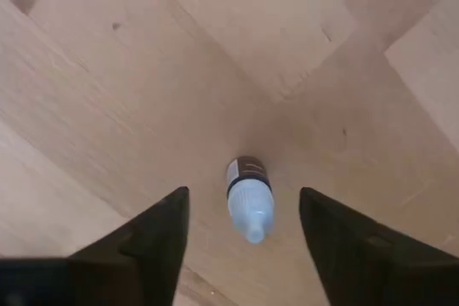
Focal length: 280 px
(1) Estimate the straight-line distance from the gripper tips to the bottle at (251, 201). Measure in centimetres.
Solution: 1.1 cm
